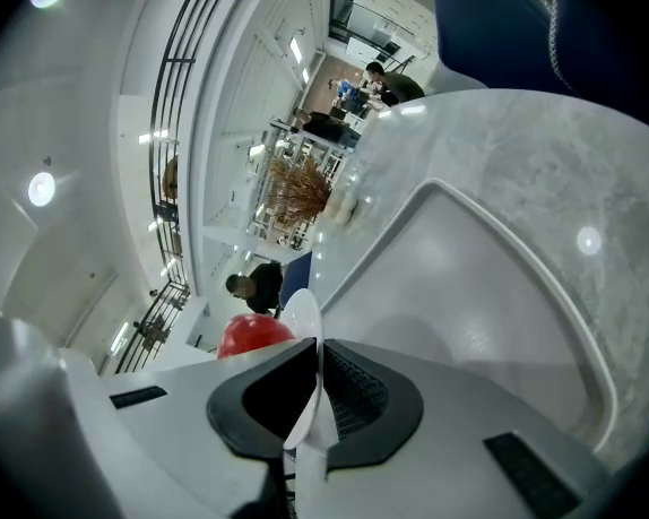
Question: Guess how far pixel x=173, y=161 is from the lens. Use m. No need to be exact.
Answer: 2.14 metres

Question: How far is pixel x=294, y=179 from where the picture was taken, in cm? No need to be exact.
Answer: 38 centimetres

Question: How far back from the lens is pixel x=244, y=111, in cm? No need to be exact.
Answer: 250 centimetres

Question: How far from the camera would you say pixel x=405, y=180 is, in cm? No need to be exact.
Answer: 27 centimetres

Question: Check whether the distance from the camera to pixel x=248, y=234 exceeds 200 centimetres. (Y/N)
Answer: Y

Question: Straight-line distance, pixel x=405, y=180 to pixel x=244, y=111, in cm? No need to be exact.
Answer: 391 centimetres

